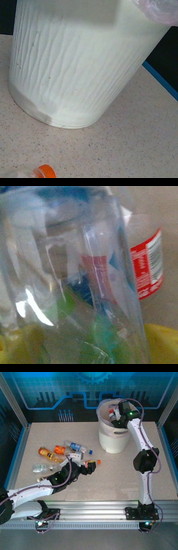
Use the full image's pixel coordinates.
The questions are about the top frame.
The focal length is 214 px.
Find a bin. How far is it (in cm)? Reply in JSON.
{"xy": [71, 69], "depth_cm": 30.3}
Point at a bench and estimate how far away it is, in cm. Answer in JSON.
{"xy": [137, 168], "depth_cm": 40.2}
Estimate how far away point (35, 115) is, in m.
0.393
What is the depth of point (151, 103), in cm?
58.4
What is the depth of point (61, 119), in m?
0.383
